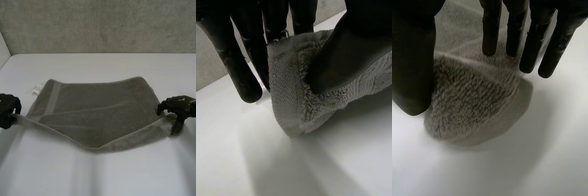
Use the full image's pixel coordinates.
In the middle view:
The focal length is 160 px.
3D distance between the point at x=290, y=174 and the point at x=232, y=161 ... 107 mm
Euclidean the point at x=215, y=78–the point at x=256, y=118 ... 432 mm
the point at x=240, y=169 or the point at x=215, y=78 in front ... the point at x=240, y=169
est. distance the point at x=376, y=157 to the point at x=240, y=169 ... 182 mm
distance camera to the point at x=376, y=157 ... 168 mm
